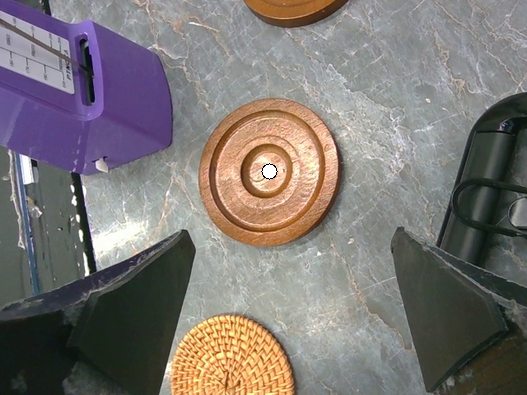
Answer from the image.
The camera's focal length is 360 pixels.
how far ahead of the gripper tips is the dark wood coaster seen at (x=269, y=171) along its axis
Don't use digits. ten centimetres
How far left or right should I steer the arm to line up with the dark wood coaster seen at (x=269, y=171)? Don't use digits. two centimetres to the left
